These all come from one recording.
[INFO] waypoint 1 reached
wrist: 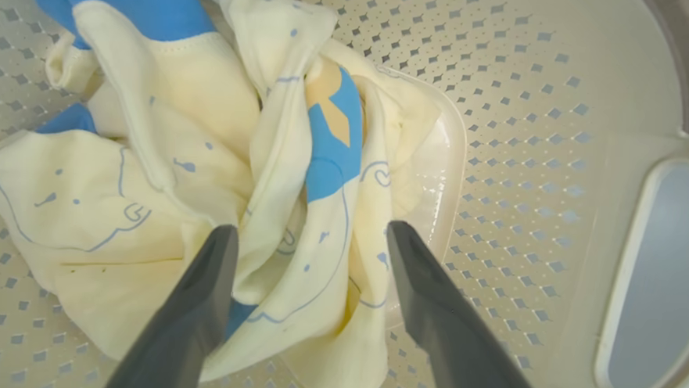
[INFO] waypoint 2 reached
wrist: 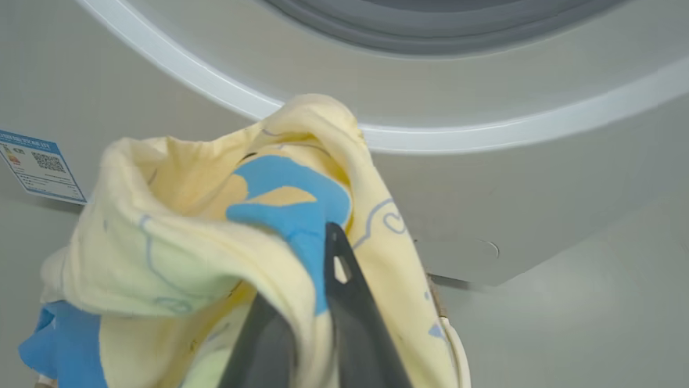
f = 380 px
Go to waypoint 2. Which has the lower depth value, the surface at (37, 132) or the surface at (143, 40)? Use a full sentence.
Checking the surface at (37, 132) against the surface at (143, 40), the one with less depth is the surface at (143, 40).
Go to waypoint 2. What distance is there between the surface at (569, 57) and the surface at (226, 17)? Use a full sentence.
The surface at (569, 57) and the surface at (226, 17) are 20.9 centimetres apart.
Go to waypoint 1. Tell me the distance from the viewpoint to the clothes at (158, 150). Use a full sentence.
The clothes at (158, 150) appear at a camera distance of 11.8 centimetres.
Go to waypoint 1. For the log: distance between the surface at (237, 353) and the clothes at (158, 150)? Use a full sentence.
From the surface at (237, 353) to the clothes at (158, 150) it is 8.0 centimetres.
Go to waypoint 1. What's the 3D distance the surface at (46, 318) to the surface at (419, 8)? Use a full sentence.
The real-world distance between the surface at (46, 318) and the surface at (419, 8) is approximately 22.1 centimetres.
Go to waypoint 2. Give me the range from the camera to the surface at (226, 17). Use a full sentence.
The estimated depth of the surface at (226, 17) from the camera is 20.8 centimetres.
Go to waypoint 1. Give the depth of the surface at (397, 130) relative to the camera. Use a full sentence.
The camera is separated from the surface at (397, 130) by 20.6 centimetres.
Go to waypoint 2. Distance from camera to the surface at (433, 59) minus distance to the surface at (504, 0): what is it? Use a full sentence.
Relative to the surface at (504, 0), the surface at (433, 59) is further back by 3.3 centimetres.
